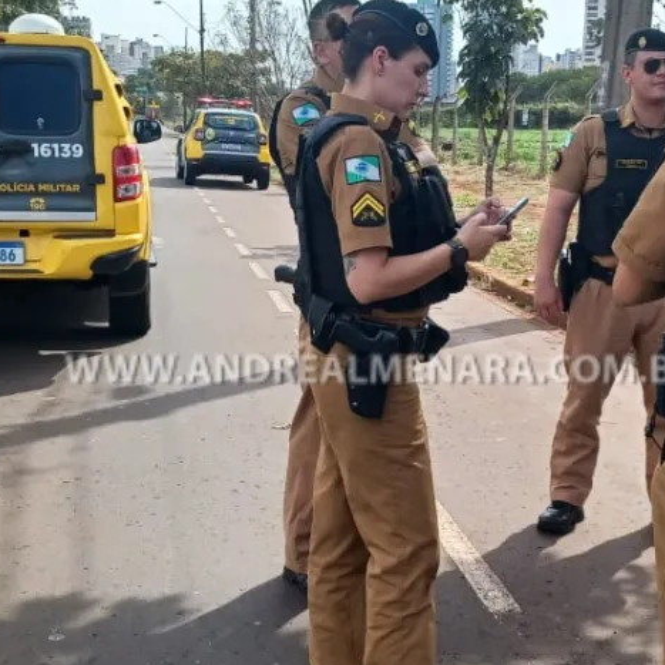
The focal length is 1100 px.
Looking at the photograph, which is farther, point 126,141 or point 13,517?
point 126,141

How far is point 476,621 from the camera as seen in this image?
373 centimetres

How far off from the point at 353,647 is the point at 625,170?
7.44 ft

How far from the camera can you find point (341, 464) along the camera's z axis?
9.62ft

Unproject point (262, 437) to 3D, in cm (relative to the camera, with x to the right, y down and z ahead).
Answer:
(-37, 56, 584)

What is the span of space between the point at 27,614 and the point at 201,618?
592mm

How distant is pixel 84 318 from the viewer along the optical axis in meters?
9.08

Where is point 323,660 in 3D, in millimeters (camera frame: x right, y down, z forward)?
(-24, 944, 3137)

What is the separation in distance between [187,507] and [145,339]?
3.67 meters

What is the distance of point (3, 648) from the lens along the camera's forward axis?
3.54m

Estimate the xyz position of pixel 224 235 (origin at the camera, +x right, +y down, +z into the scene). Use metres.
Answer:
(-1.48, -1.32, 15.27)

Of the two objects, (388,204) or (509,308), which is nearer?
(388,204)

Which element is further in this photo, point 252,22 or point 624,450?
point 252,22

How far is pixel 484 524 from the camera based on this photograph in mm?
4627

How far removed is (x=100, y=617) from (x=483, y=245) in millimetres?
1943

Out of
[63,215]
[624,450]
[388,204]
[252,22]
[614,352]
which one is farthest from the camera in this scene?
[252,22]

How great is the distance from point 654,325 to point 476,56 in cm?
954

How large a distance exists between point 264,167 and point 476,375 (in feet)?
60.5

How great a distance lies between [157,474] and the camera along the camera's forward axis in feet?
17.1

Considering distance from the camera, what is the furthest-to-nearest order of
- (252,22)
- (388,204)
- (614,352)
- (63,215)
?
(252,22) > (63,215) > (614,352) > (388,204)

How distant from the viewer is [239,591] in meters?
3.96

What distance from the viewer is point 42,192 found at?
7255mm

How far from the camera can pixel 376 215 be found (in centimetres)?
266
